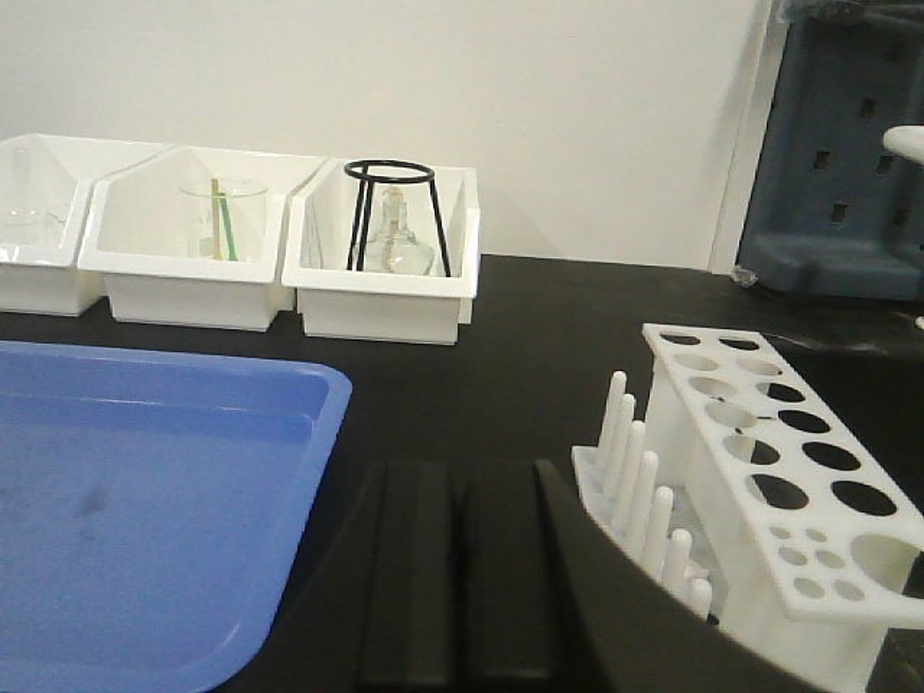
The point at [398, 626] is 204mm above the table.
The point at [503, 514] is 201mm above the table.
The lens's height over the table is 264mm.
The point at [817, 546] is 102mm above the table.
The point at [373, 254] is 55mm above the table.
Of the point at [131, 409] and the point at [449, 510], the point at [131, 409] is lower.
